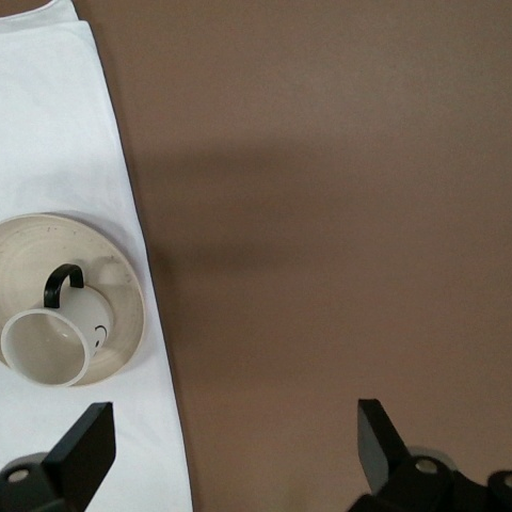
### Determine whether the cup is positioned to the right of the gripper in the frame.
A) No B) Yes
A

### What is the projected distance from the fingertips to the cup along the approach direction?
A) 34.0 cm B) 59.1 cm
A

